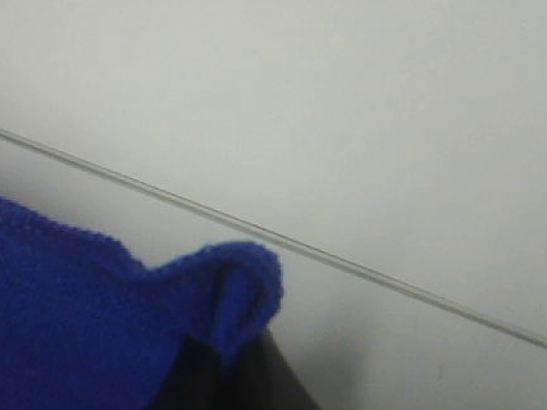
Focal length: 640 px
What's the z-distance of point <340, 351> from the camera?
around 0.191 metres

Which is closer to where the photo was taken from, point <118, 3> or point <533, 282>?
point <533, 282>

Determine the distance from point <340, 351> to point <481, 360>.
around 0.040 metres

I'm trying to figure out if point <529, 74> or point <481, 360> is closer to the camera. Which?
point <481, 360>

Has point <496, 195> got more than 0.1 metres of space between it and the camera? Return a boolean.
true

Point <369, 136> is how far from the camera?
around 0.223 metres

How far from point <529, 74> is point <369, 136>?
around 0.065 metres

